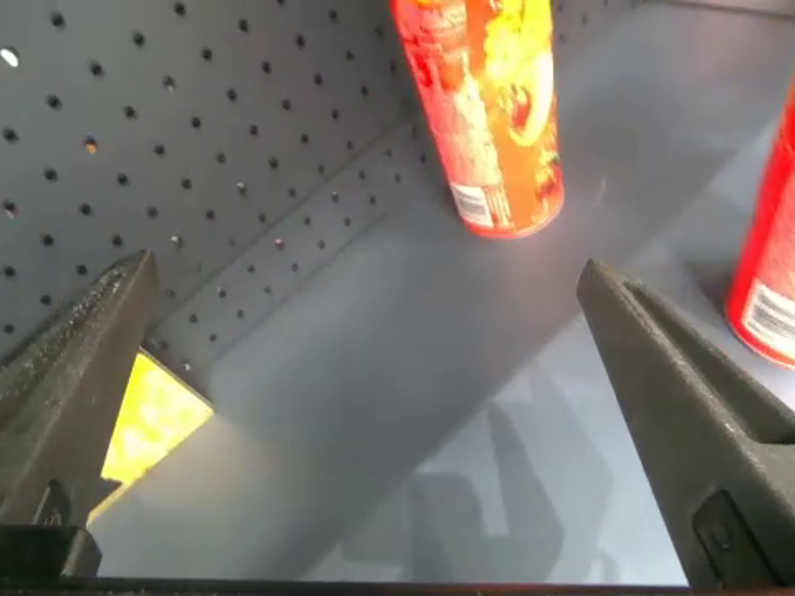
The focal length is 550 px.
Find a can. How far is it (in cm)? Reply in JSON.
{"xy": [477, 42], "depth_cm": 24.7}
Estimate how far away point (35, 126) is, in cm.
25.0
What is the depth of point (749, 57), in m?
0.365
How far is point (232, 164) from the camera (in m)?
0.314
